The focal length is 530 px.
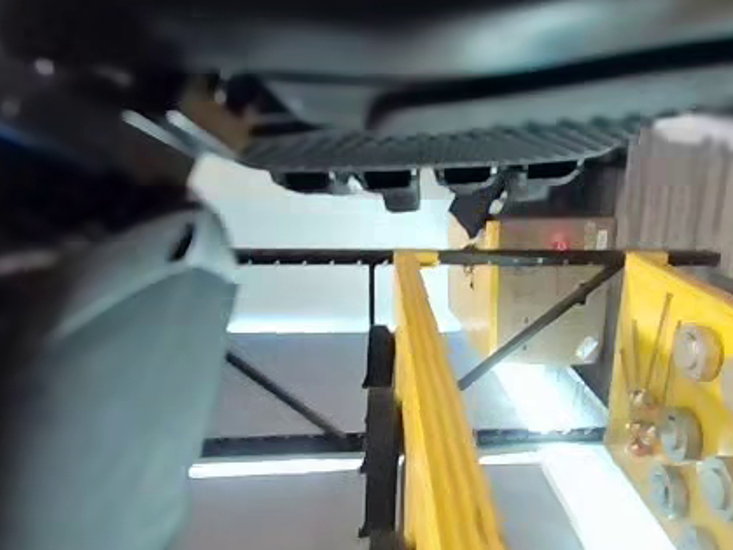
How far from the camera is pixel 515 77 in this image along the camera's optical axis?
0.172 ft

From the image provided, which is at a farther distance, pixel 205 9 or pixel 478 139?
pixel 478 139

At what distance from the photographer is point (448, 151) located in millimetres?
74

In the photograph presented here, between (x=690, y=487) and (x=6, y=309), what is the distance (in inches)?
43.60

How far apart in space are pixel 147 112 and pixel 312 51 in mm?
18

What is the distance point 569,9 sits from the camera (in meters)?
0.04

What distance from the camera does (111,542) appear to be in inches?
2.49

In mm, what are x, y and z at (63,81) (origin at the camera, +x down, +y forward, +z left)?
(-18, 51, 29)

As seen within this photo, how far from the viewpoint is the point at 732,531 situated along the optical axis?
0.81m

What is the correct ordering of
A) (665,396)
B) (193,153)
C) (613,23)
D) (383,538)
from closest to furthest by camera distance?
1. (613,23)
2. (193,153)
3. (383,538)
4. (665,396)

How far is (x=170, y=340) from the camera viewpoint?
0.06 meters

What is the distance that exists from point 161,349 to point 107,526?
22 millimetres

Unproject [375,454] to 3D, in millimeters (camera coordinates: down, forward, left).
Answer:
(227, 671, -11)

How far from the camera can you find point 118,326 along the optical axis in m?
0.05

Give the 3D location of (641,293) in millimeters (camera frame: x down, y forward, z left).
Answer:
(40, 1132, -584)

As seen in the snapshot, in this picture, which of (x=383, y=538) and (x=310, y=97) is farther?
(x=383, y=538)

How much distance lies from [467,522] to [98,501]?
0.37 metres

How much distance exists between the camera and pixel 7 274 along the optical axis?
42 mm

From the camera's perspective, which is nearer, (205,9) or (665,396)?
(205,9)

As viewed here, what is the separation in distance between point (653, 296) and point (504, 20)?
1.19 metres

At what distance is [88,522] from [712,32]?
0.248ft

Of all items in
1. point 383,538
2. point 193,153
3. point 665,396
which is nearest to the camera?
point 193,153

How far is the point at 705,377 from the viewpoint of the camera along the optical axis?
0.89 m
